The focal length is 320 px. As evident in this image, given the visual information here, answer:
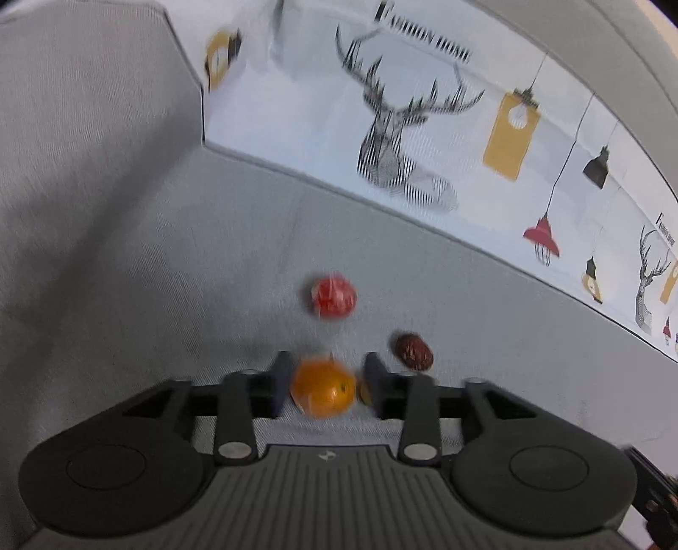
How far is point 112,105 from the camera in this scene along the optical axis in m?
0.119

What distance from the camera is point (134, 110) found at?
13.5cm

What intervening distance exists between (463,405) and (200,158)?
0.867ft

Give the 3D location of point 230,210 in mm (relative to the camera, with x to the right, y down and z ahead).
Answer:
(-79, -57, 237)

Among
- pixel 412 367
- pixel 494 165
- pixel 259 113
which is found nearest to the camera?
pixel 412 367

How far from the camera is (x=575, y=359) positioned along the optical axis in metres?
0.294

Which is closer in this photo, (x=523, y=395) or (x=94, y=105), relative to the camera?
(x=94, y=105)

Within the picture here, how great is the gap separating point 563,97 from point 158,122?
0.462m

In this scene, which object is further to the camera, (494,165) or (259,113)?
(494,165)

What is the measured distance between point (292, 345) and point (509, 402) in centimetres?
15.6

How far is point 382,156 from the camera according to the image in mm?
321

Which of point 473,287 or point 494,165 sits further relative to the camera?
point 494,165

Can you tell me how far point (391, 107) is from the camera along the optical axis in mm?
319

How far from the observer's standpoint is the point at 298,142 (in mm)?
293

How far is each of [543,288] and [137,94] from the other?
442 millimetres

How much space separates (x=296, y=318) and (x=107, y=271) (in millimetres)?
138

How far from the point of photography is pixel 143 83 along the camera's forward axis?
0.136 metres

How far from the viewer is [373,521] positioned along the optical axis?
40 millimetres

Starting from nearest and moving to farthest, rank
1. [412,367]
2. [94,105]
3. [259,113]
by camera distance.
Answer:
[94,105]
[412,367]
[259,113]

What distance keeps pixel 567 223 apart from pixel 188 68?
498mm

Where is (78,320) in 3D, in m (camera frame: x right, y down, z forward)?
(-0.162, 0.024, 0.154)

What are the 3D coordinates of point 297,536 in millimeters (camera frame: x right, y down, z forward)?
(-5, 40, 37)

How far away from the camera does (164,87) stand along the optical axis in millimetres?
154
